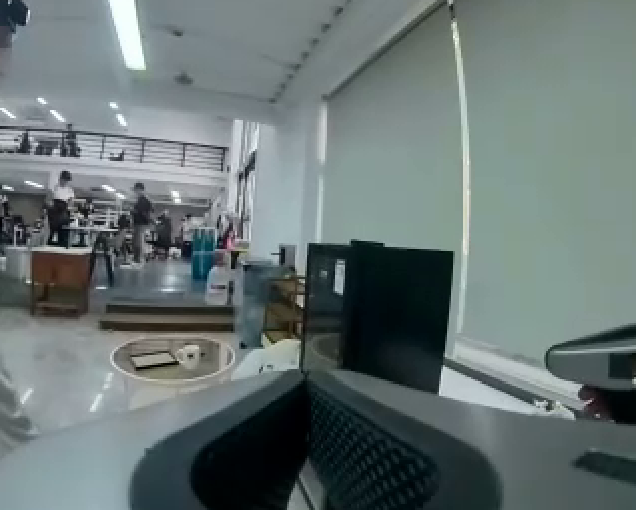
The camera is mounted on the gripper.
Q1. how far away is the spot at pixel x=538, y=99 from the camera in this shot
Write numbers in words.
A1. three feet

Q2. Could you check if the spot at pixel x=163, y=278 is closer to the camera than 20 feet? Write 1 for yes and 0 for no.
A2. 1

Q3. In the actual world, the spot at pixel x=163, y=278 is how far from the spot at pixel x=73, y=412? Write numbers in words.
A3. eleven feet

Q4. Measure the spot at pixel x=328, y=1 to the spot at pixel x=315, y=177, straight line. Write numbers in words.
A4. five feet

